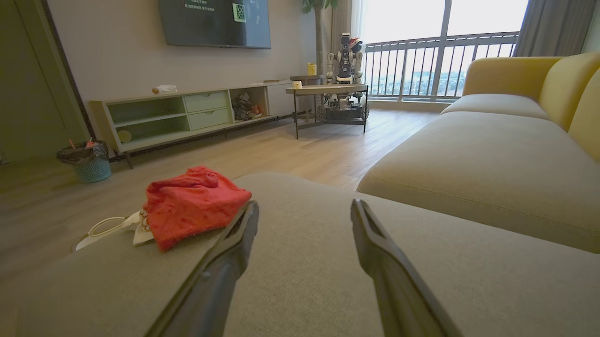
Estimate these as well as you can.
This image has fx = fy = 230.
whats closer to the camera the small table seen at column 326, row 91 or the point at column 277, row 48 The small table seen at column 326, row 91.
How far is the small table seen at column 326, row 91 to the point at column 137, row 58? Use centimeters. 162 centimeters.
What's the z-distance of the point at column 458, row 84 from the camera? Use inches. 125 inches.
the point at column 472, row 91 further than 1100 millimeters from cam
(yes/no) Yes.
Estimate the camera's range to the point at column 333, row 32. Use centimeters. 374 centimeters.
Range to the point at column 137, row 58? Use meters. 1.90 meters.
